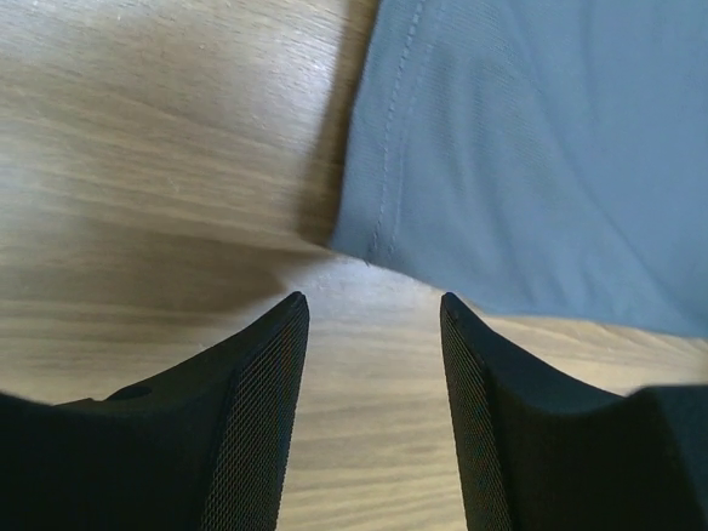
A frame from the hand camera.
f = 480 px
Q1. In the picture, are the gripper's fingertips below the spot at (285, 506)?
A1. No.

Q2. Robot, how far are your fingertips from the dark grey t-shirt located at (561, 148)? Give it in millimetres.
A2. 108 mm in a straight line.

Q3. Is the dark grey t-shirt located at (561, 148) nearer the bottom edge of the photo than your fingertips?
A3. No.

